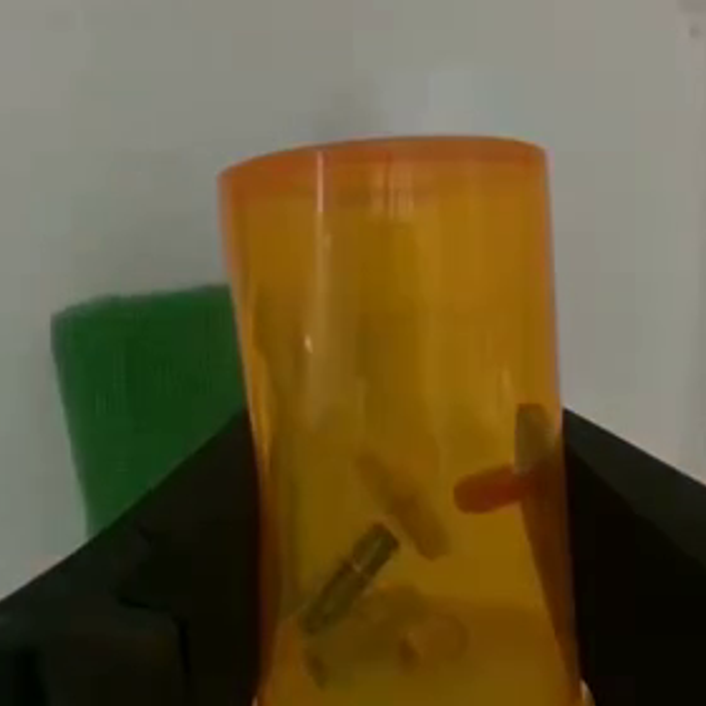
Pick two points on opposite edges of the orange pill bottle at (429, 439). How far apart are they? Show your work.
Actual span ≈ 3.2 cm
Endpoints: (255, 449), (557, 432)
Span in the image = sqrt((557 - 255)^2 + (449 - 432)^2) = 302 px
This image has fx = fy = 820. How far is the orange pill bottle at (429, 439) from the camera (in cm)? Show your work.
Depth = focal length * actual span / span in the image = 820 * 3.2 / 302 = 8.7 cm
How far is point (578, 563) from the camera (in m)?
0.087
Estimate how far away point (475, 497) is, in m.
0.080
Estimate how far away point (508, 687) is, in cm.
7.9
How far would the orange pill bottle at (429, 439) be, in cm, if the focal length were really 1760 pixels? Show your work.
Depth = focal length * actual span / span in the image = 1760 * 3.2 / 302 = 18.6 cm
